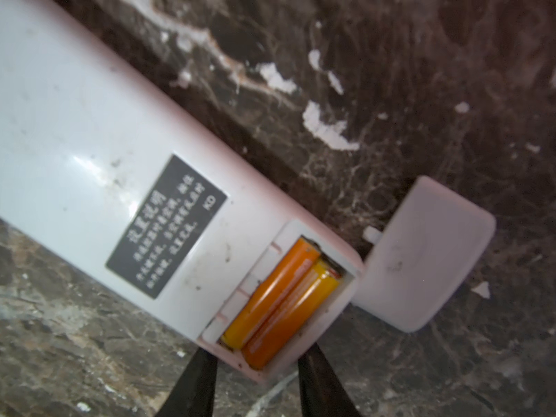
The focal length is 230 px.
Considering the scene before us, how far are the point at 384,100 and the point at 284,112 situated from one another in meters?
0.032

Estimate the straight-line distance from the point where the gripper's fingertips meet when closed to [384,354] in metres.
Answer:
0.056

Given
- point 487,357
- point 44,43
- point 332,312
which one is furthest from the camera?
point 487,357

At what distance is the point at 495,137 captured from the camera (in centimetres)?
8.6

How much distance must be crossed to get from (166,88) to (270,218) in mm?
50

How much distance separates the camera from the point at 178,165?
2.30 inches

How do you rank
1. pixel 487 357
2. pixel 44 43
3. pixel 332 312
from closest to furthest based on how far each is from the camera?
pixel 44 43, pixel 332 312, pixel 487 357

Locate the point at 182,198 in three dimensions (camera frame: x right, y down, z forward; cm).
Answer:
(-2.6, -0.2, 6.0)

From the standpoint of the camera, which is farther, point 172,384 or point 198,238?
point 172,384

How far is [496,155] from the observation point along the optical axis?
0.087 metres

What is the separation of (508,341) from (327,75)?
0.126 m

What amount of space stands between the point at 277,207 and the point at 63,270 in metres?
0.084

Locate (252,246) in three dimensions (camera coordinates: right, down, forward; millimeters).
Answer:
(-7, 10, 66)

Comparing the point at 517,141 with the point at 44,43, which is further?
the point at 517,141

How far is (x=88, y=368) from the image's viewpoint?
0.089 meters

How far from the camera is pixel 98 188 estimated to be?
0.187 ft

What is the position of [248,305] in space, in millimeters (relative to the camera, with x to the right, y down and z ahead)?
(-9, 28, 71)

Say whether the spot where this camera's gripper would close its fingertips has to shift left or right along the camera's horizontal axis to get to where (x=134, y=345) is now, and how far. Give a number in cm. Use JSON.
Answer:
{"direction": "left", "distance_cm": 4.9}

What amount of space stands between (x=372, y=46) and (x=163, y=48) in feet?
0.205

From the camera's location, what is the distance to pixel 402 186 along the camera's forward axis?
3.39 inches

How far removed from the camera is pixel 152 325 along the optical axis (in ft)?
0.288

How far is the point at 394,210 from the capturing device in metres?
0.088

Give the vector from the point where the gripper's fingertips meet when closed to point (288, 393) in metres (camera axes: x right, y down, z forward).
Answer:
(0.015, 0.023, 0.010)

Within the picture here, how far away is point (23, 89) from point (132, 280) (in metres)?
0.051

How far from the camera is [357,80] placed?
7.7cm

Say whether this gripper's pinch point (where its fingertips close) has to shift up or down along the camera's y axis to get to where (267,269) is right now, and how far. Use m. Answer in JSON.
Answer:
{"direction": "up", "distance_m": 0.037}

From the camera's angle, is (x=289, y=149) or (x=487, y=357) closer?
(x=289, y=149)
